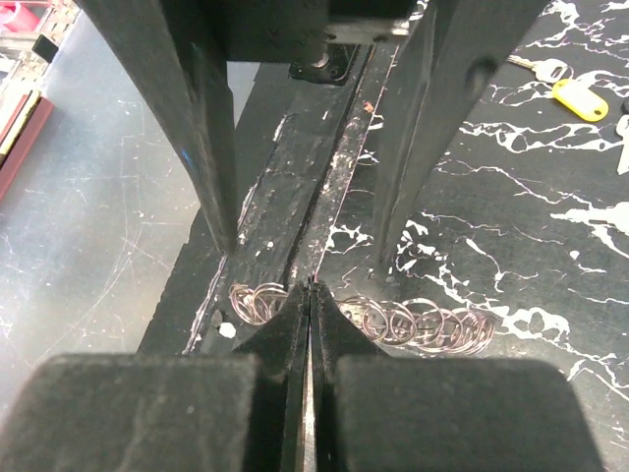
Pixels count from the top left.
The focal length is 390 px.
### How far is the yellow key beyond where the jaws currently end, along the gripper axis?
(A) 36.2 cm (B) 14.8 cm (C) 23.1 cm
(C) 23.1 cm

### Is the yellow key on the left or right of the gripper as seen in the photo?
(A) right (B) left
(A) right

